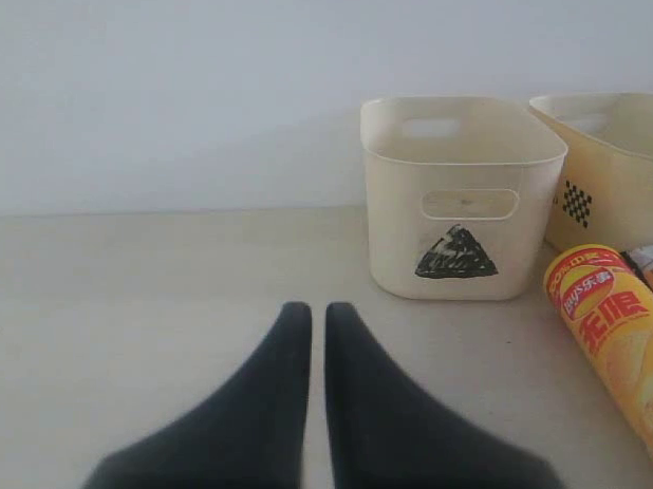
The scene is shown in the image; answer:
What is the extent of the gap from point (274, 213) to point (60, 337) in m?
0.304

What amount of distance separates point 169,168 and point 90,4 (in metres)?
0.202

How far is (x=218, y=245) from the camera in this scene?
24.24 inches

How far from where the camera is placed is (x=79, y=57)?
0.588m

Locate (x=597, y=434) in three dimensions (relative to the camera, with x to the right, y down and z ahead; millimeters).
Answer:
(180, 126, 358)

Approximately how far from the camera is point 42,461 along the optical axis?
350 mm

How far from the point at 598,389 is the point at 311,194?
15.94 inches

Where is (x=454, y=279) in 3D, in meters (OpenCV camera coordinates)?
(0.117, 0.032, 0.478)

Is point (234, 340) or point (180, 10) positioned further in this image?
point (180, 10)

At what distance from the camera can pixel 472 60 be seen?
1.951 feet

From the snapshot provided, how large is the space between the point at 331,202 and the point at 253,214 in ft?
0.348

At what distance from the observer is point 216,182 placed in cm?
67.5

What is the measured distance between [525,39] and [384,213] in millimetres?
293

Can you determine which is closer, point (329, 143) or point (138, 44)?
point (138, 44)

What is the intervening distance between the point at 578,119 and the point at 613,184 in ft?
0.657

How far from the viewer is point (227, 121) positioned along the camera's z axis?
0.631 metres

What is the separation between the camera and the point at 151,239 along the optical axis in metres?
0.635

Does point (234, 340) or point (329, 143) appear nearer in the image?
point (234, 340)

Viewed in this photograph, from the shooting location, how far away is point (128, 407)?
392 mm

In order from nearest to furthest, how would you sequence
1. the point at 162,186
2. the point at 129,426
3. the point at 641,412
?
the point at 641,412 → the point at 129,426 → the point at 162,186

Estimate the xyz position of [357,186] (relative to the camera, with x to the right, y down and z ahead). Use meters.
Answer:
(0.041, -0.077, 0.681)

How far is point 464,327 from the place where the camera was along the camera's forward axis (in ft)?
1.522

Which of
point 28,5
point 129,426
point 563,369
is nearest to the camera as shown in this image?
point 129,426
